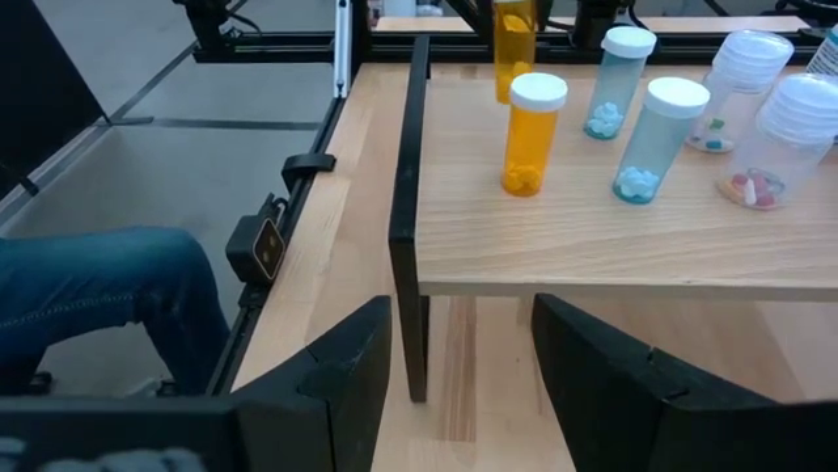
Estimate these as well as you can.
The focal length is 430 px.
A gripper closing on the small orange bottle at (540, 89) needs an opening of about 2.2cm.
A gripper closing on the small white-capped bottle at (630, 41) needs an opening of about 2.4cm.
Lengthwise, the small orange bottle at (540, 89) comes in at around 6.3cm.
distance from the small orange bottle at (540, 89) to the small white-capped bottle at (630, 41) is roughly 8.0cm
